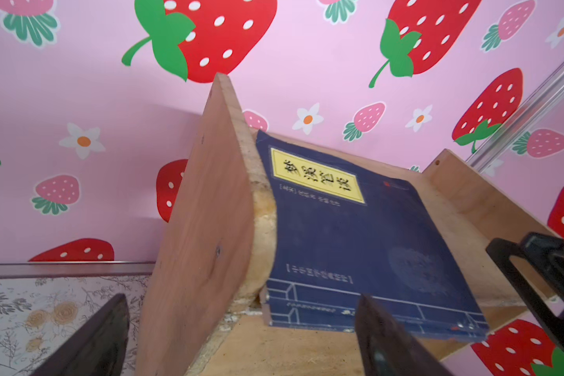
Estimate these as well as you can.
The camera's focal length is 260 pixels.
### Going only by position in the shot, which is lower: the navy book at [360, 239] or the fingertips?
The fingertips

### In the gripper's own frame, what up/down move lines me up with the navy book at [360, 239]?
Down by 5.4 cm

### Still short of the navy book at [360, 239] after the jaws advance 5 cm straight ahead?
Yes

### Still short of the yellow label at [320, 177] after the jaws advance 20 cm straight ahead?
No

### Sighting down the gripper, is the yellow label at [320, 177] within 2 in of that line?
No

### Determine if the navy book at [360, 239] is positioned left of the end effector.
No

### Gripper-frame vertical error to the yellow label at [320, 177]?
Down by 3.0 cm

